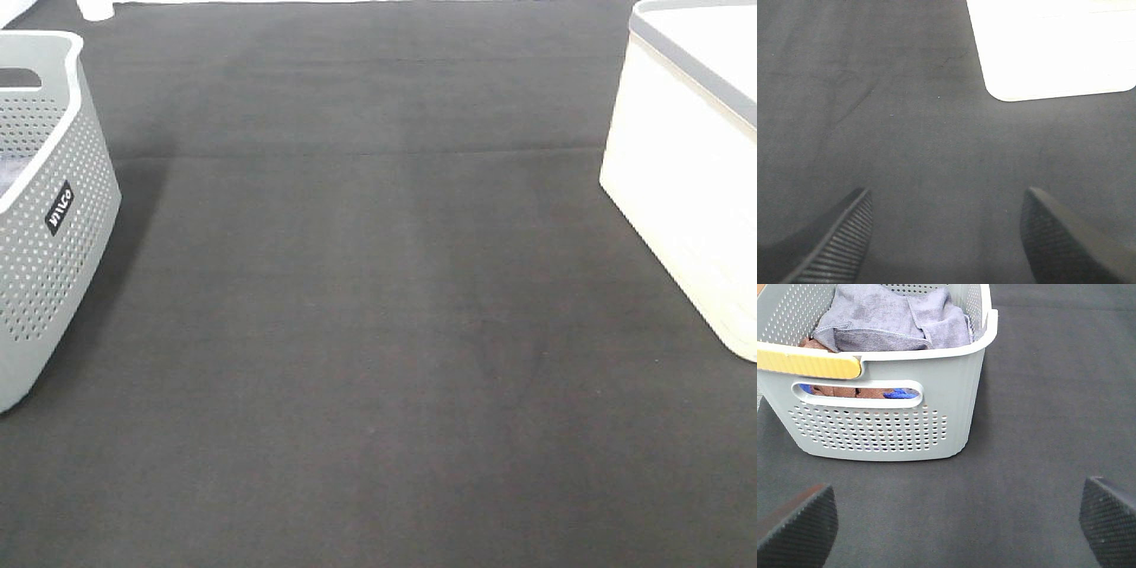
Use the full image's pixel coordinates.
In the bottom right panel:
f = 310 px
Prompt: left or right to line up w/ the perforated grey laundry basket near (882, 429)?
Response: left

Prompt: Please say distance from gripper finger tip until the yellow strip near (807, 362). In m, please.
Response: about 0.20 m

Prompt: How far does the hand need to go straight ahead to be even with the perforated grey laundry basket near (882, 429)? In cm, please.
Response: about 22 cm

